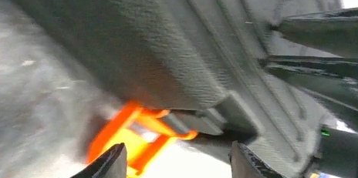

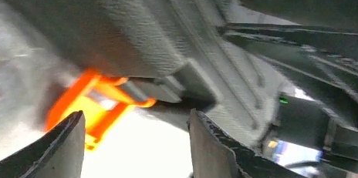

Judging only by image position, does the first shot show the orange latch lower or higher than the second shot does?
lower
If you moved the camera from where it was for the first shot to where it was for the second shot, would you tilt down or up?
down
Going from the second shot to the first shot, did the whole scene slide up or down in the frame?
down
